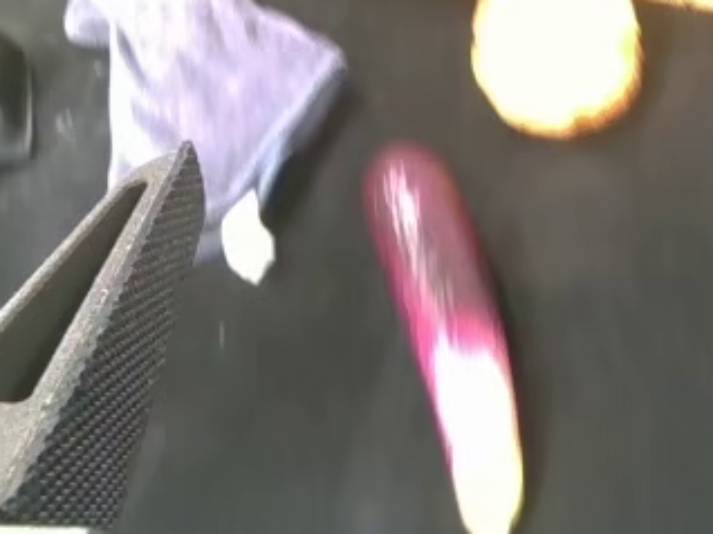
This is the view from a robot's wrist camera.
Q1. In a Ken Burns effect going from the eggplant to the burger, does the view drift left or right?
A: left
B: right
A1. B

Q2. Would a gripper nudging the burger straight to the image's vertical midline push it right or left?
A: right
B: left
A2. B

